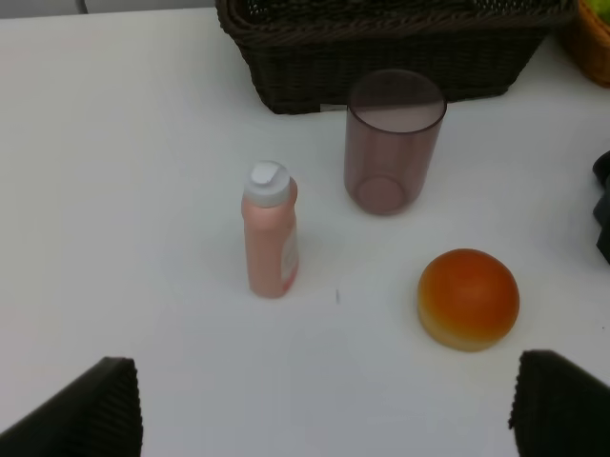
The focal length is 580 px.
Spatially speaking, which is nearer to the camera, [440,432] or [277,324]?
[440,432]

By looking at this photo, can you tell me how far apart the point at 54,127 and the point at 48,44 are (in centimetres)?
12.1

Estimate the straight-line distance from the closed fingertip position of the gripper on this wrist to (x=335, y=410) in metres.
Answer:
0.261

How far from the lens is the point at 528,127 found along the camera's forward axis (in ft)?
1.746

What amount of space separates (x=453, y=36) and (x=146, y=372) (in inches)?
13.65

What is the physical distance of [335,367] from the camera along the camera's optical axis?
1.272 feet

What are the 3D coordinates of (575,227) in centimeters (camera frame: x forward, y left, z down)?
(46.5, -21.1, -0.4)

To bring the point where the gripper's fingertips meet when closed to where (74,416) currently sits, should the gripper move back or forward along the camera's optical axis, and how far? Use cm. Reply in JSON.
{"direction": "back", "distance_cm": 2.9}

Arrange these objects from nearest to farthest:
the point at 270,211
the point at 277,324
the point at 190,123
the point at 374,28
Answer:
the point at 270,211 → the point at 277,324 → the point at 374,28 → the point at 190,123

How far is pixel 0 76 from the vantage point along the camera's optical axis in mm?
548

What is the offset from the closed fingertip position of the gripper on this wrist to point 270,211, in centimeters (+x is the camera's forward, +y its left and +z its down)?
(21.5, 2.7, -4.2)

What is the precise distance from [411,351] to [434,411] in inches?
1.66

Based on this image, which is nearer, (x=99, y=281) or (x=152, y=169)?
(x=99, y=281)

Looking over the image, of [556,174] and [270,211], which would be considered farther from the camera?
[556,174]

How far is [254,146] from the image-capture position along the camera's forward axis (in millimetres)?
509

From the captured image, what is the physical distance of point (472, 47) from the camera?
0.483 meters

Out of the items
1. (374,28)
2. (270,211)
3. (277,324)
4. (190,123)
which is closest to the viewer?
(270,211)

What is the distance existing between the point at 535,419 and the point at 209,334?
311mm

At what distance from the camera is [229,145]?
508 millimetres

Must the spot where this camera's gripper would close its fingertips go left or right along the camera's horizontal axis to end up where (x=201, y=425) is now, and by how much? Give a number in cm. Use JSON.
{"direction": "left", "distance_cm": 7.1}

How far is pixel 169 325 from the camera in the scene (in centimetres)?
40.3

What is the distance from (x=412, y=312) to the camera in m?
0.414

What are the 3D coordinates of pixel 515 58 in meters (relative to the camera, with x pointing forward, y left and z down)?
(0.504, -0.177, -0.151)

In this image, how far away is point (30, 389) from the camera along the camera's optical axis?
37.3 cm

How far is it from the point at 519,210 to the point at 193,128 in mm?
289

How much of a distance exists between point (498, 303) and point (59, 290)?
0.993ft

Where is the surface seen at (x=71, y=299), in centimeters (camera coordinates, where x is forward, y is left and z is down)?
(41.3, 16.9, 4.7)
